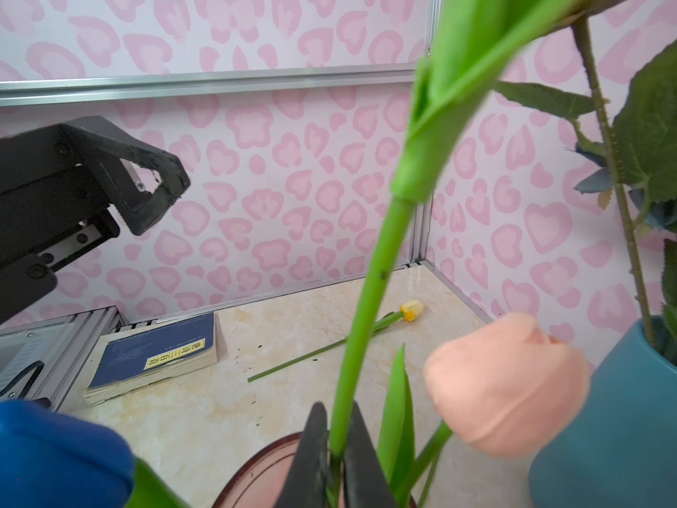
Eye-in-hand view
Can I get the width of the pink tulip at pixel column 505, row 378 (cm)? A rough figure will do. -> Roughly 4 centimetres.
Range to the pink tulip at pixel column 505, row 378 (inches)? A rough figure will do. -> Around 3 inches.
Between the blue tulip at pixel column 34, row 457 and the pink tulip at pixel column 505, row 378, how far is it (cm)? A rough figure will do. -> It's about 12 centimetres.
